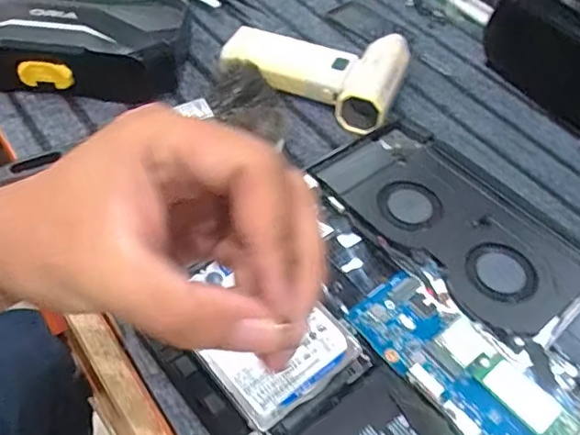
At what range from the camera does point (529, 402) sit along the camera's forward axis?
0.944 ft

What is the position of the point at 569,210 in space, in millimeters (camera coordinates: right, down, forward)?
(200, -5, 403)

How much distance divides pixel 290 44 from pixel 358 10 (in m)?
0.135

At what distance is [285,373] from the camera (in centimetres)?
28.8

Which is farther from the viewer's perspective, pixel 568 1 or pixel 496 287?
pixel 568 1

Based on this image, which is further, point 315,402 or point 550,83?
point 550,83

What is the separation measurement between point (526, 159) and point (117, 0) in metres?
0.347

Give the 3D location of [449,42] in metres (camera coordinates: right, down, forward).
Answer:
(0.152, -0.167, 0.536)

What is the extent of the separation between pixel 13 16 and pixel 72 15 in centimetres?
4.3

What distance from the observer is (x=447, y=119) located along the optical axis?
456mm

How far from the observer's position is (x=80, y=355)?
53.7 centimetres

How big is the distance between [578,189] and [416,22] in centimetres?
23.2

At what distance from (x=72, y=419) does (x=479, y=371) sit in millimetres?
413

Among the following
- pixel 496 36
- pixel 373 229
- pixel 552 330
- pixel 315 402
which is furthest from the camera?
pixel 496 36

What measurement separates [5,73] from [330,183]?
265 mm

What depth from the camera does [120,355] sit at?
0.312 meters

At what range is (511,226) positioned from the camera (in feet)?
1.182

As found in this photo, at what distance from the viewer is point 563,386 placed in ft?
0.972

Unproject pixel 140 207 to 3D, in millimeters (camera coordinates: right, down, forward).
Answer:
(-49, -3, 183)

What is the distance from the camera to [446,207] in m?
0.367

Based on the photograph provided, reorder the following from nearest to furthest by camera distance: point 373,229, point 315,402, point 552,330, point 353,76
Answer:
1. point 315,402
2. point 552,330
3. point 373,229
4. point 353,76

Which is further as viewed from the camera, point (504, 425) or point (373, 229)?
point (373, 229)

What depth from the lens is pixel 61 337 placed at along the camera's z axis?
0.538m
